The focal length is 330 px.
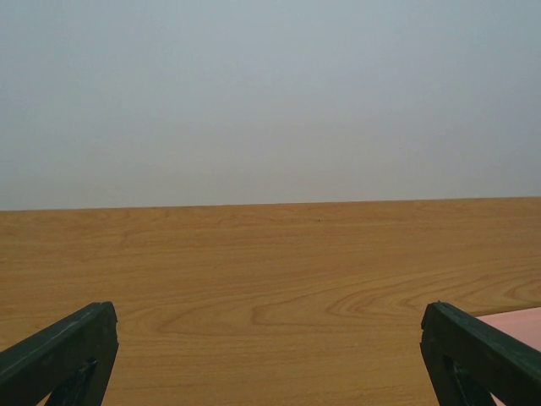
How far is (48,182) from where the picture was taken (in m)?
0.474

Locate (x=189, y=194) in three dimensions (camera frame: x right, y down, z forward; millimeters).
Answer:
(-120, -17, 512)

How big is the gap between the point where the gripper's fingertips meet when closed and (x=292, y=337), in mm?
297

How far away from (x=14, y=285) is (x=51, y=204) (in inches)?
5.59

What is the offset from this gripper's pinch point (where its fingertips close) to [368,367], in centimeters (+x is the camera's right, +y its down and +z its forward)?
(10.6, 13.8, 25.3)

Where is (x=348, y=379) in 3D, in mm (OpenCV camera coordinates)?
(84, 179, 338)

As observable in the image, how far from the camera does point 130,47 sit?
14.61 inches

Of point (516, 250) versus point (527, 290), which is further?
point (516, 250)

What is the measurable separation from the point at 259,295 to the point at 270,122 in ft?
0.748

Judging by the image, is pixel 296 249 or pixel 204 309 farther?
pixel 296 249

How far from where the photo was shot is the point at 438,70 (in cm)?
42.5

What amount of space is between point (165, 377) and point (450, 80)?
1.626 ft

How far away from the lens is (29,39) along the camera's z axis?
356 millimetres

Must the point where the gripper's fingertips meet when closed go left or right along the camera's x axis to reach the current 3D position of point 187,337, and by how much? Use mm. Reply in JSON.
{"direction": "left", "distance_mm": 89}

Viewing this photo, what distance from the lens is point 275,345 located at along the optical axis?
14.21 inches

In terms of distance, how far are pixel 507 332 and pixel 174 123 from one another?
48.2cm

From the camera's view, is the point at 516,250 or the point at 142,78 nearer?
the point at 142,78

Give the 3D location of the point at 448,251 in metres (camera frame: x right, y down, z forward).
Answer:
(0.264, 0.068, 0.479)

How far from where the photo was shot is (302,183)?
0.520 metres

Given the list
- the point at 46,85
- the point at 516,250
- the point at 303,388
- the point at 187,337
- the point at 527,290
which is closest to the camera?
the point at 303,388

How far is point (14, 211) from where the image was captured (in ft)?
1.626

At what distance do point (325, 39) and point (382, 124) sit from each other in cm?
14.9

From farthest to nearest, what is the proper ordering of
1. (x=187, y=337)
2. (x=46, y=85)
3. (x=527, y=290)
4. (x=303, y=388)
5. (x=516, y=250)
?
1. (x=516, y=250)
2. (x=527, y=290)
3. (x=46, y=85)
4. (x=187, y=337)
5. (x=303, y=388)

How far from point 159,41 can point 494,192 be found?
582mm

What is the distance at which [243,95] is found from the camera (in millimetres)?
421

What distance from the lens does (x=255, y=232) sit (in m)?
0.489

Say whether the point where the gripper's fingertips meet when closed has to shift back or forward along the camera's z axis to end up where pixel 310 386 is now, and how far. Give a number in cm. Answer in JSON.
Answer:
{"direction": "forward", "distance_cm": 23.5}
